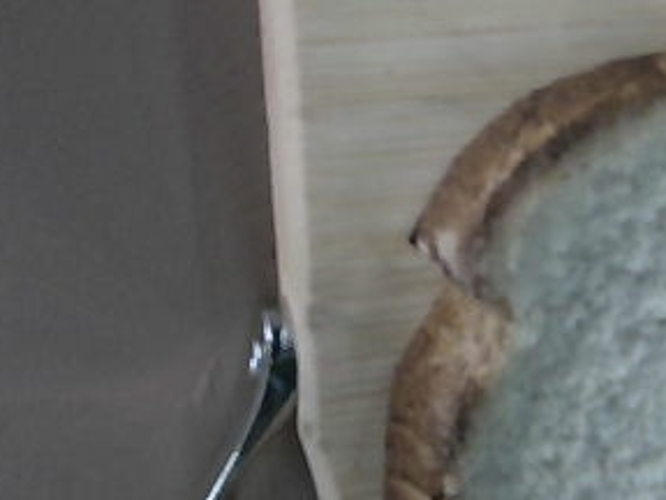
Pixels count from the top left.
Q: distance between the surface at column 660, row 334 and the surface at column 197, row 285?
~64 millimeters
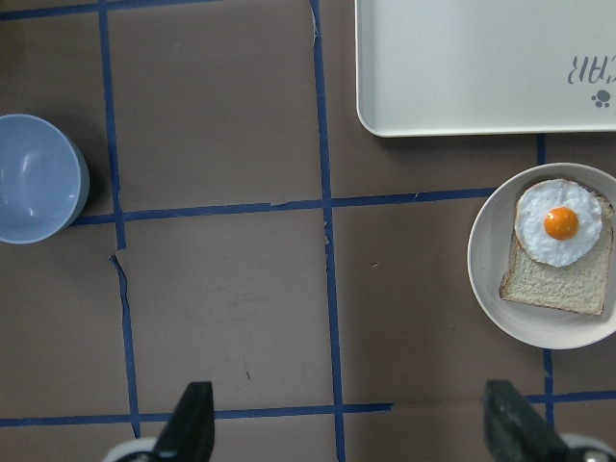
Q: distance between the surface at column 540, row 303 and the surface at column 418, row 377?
~157 millimeters
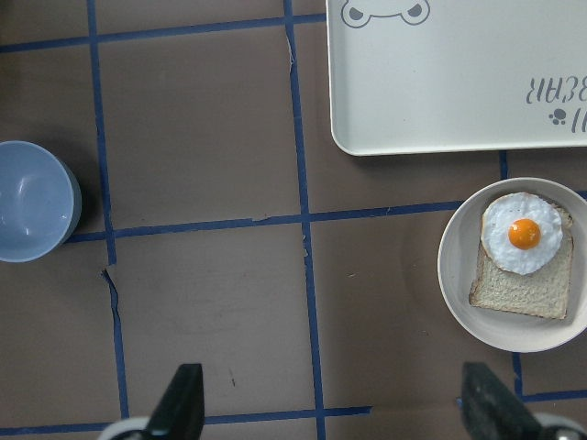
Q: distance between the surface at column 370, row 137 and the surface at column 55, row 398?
~506 millimeters
